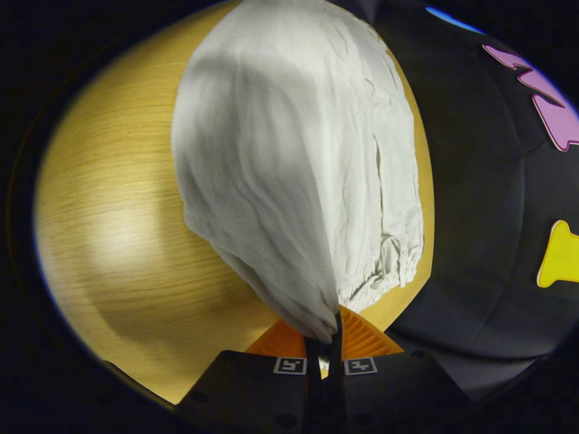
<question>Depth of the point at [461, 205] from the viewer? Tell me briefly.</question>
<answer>The point at [461, 205] sits about 31 cm away.</answer>
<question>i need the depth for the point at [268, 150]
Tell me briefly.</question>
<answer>Depth: 11 cm.</answer>
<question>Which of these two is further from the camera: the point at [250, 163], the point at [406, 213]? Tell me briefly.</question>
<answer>The point at [406, 213] is more distant.</answer>
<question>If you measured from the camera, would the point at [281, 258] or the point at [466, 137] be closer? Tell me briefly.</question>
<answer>The point at [281, 258].</answer>
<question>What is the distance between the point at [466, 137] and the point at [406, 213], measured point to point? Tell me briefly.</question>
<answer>28 cm or so.</answer>
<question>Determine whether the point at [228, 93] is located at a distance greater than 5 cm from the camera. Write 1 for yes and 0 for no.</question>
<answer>1</answer>
